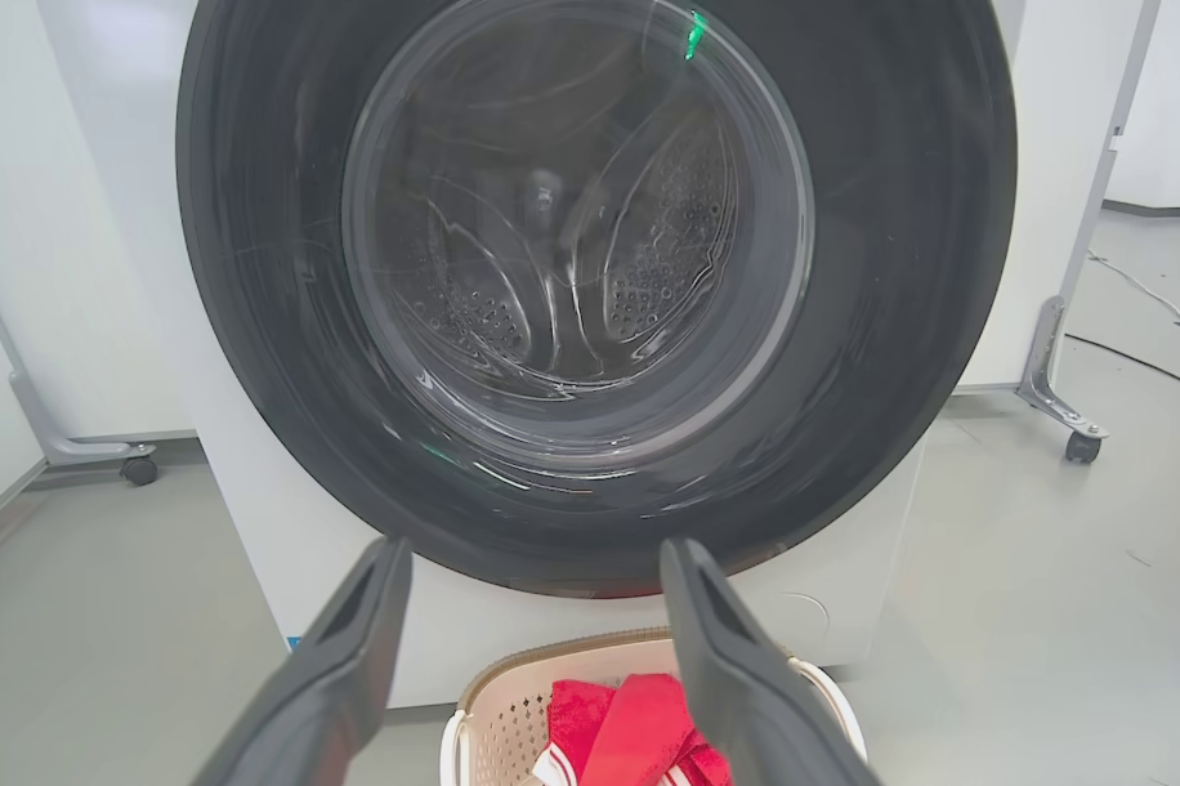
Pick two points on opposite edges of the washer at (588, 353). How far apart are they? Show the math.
Real span ≈ 51.8 cm
Opposite edges: (173, 353), (970, 353)
Apparent span = 970 - 173 = 797 px
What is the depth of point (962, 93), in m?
0.312
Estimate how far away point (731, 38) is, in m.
0.366
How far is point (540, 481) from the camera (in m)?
0.480
